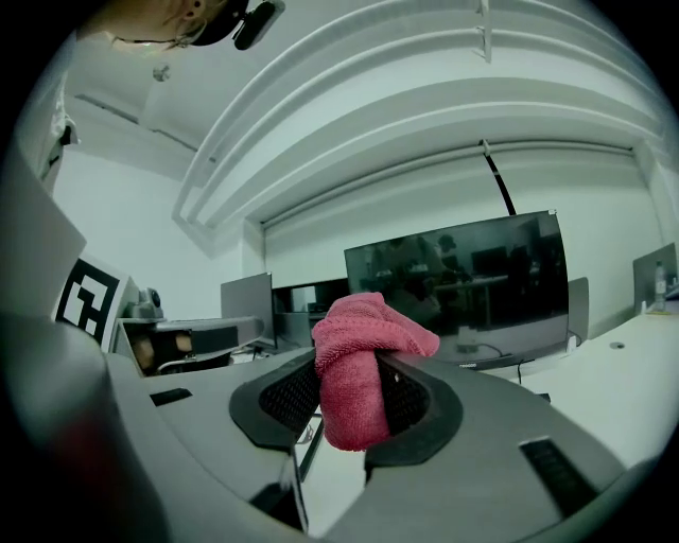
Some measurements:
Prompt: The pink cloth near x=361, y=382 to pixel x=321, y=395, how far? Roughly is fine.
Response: About 1in.

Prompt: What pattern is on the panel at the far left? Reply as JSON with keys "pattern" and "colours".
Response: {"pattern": "blocky square marker", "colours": ["black", "white"]}

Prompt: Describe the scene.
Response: A wide, round fisheye view shows a gripper holding a folded piece of fabric in a pale room. Behind it are a large dark screen, other monitors and white desk surfaces. Curved-looking white pipes or beams run across the upper part of the view.

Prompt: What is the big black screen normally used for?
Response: It is normally used for displaying video, images or computer content.

